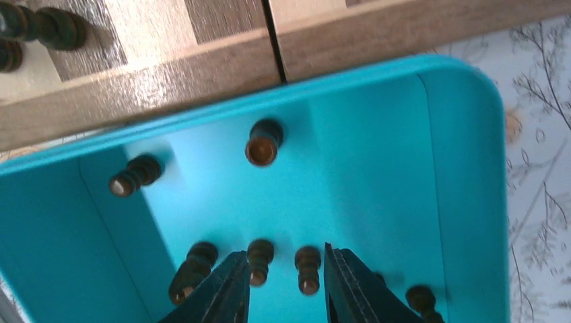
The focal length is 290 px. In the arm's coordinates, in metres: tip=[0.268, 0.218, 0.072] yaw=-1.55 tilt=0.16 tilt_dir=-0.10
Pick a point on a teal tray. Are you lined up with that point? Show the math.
Teal tray: at (381, 183)
Going straight down, the gripper lands at: (291, 194)
Gap right in the picture ≈ 0.047 m
Gap up in the picture ≈ 0.006 m
Picture right, in the arm's axes = (cos(yaw), sin(yaw)) = (cos(-1.55), sin(-1.55)) = (0.021, -1.000)
Picture up, in the arm's axes = (-sin(yaw), cos(yaw)) = (1.000, 0.021)
Move = gap right × picture right + gap up × picture up = 0.047 × (0.021, -1.000) + 0.006 × (1.000, 0.021) = (0.007, -0.047) m
Goal = tip + move = (0.268, 0.218) + (0.007, -0.047) = (0.275, 0.171) m
Distance to move = √(0.007² + (-0.047)²) = 0.048 m
Lined up (within 0.02 m)? 0.048 ≥ 0.02, so no
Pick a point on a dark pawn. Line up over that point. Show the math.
Dark pawn: at (141, 173)
Going straight down, the gripper lands at: (291, 194)
Gap right in the picture ≈ -0.073 m
Gap up in the picture ≈ 0.018 m
Picture right, in the arm's axes = (cos(yaw), sin(yaw)) = (cos(-1.55), sin(-1.55)) = (0.021, -1.000)
Picture up, in the arm's axes = (-sin(yaw), cos(yaw)) = (1.000, 0.021)
Move = gap right × picture right + gap up × picture up = -0.073 × (0.021, -1.000) + 0.018 × (1.000, 0.021) = (0.016, 0.073) m
Goal = tip + move = (0.268, 0.218) + (0.016, 0.073) = (0.284, 0.291) m
Distance to move = √(0.016² + 0.073²) = 0.075 m
Lined up already (within 0.02 m)? 0.075 ≥ 0.02, so no
